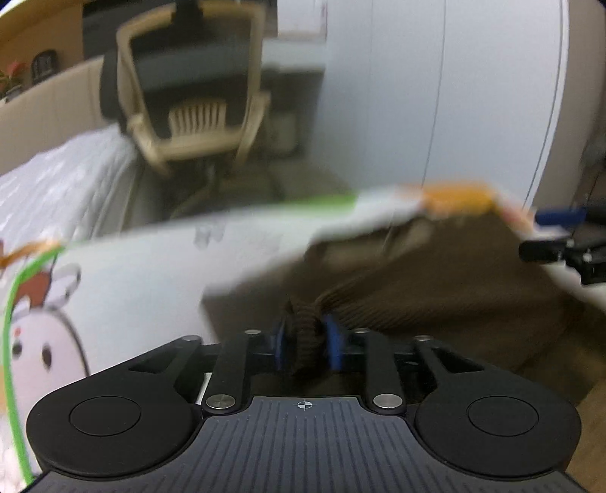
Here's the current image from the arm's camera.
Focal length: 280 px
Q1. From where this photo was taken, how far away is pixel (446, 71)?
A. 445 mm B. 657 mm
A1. B. 657 mm

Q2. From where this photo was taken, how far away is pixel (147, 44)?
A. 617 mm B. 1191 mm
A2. A. 617 mm

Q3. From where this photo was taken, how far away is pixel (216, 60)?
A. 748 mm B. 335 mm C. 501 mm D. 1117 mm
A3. A. 748 mm

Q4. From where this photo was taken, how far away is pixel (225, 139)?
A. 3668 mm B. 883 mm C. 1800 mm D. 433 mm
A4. B. 883 mm

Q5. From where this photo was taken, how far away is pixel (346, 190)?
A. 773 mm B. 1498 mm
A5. B. 1498 mm

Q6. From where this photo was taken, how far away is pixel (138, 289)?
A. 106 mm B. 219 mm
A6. B. 219 mm

